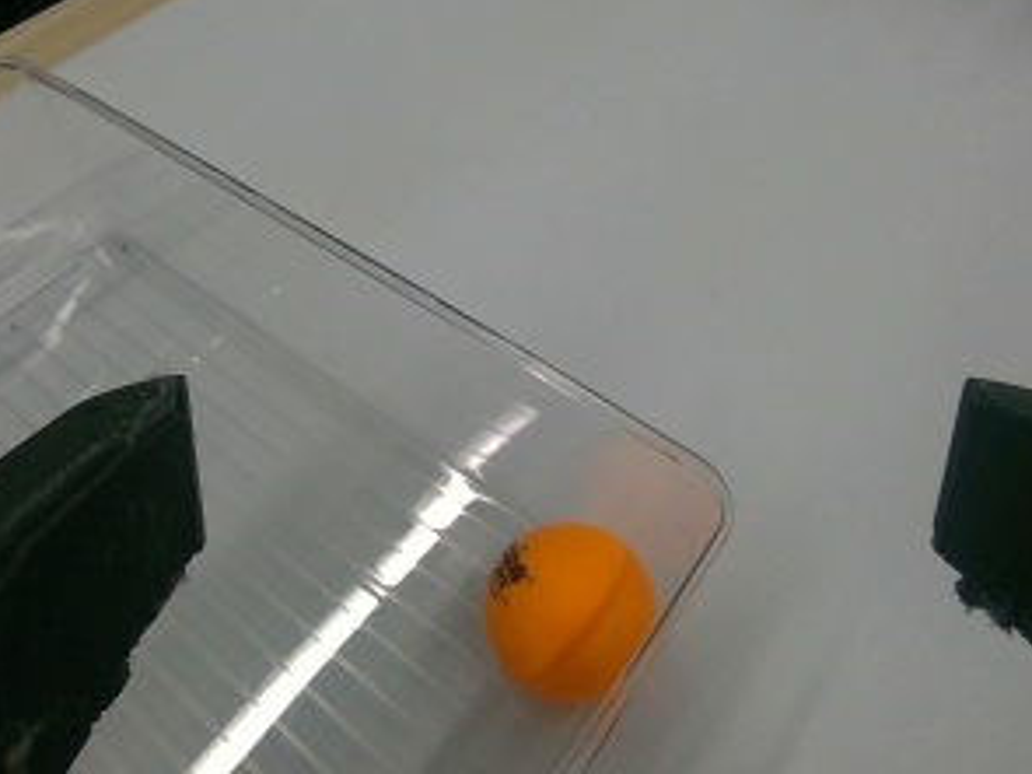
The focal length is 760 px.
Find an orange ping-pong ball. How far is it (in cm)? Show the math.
Pixel: (568, 611)
Edge pixels: (516, 684), (615, 536)
Size in the image = √((615 − 516)² + (684 − 536)²) = 178 px
Physical size ≈ 3.9 cm
Distance = focal length × physical size / size in the image = 760 × 3.9 / 178 = 16.7 cm
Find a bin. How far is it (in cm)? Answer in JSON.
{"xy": [285, 369], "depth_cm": 26.2}
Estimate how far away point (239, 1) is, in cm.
42.6
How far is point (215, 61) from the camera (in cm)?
38.9
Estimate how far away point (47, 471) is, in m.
0.066
